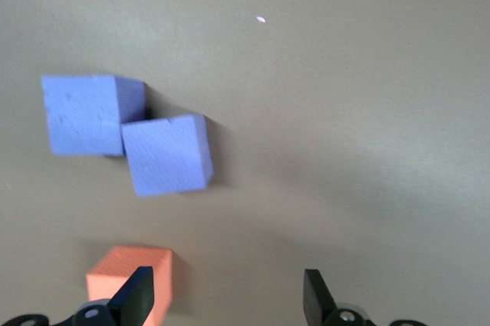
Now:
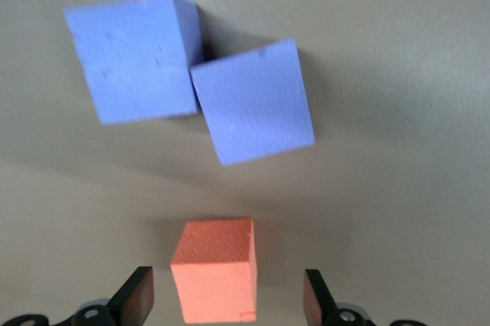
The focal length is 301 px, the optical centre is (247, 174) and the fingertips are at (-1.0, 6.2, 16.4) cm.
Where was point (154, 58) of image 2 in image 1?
[97, 114]
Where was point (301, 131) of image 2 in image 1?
[194, 177]
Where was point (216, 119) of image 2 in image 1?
[135, 161]
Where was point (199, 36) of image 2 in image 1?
[142, 103]
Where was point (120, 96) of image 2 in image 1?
[69, 136]
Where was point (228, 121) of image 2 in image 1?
[143, 164]
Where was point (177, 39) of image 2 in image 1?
[114, 104]
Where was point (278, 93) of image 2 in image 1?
[180, 148]
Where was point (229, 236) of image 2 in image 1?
[145, 260]
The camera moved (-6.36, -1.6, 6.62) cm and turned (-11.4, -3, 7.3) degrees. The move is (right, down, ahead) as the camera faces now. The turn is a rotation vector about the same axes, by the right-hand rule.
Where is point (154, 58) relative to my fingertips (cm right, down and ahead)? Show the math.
Match in image 1: (97, 114)
Lens distortion: small
Corrected for the turn = (97, 114) rotated by (11.4, 3, -7.3) degrees = (98, 71)
Shift in x = 98 − 154 = -56 px
Pixels from centre = 98 − 247 = -149 px
Depth = (focal length × move right − pixels from centre × move ahead) / shift = (301 × (-6.36) − (-149) × 6.62) / (-56) = (-1914.36 − (-986.38)) / (-56) = -927.98 / (-56) = 16.6 cm
Right of the camera = (x − centre x) × depth / focal length = (154 − 247) × 16.6 / 301 = -5.1 cm
Down from the camera = (y − centre y) × depth / focal length = (58 − 174) × 16.6 / 301 = -6.4 cm
From the fingertips = (right, down, depth) − fingertips = (-5.1, -6.4, 16.6) − (-1.0, 6.2, 16.4) = (-4.1, -12.6, 0.2) cm
Between the fingers? no
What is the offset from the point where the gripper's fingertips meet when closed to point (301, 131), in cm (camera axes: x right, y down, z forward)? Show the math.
Match in image 1: (194, 177)
Lens distortion: small
Corrected for the turn = (194, 177) rotated by (11.4, 3, -7.3) degrees = (206, 123)
Shift in x = 206 − 301 = -95 px
Pixels from centre = 206 − 247 = -41 px
Depth = (focal length × move right − pixels from centre × move ahead) / shift = (301 × (-6.36) − (-41) × 6.62) / (-95) = (-1914.36 − (-271.42)) / (-95) = -1642.94 / (-95) = 17.3 cm
Right of the camera = (x − centre x) × depth / focal length = (301 − 247) × 17.3 / 301 = 3.1 cm
Down from the camera = (y − centre y) × depth / focal length = (131 − 174) × 17.3 / 301 = -2.5 cm
From the fingertips = (right, down, depth) − fingertips = (3.1, -2.5, 17.3) − (-1.0, 6.2, 16.4) = (4.1, -8.7, 0.9) cm
Between the fingers? no
